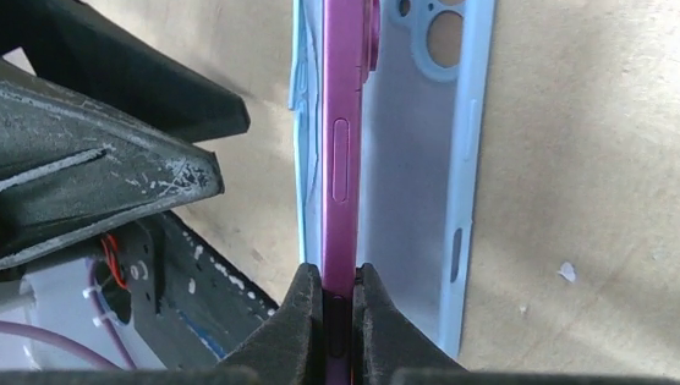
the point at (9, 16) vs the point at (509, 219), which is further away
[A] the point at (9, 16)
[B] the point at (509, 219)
A
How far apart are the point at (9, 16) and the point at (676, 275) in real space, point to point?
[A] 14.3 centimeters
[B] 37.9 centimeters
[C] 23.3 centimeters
C
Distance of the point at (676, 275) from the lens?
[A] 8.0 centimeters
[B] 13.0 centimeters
B
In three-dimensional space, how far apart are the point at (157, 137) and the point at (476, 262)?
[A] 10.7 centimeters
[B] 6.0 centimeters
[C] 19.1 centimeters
A
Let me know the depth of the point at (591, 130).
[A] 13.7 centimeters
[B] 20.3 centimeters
A
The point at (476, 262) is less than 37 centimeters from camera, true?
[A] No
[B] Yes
B
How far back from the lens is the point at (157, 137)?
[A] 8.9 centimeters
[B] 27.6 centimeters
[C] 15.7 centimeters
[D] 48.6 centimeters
C
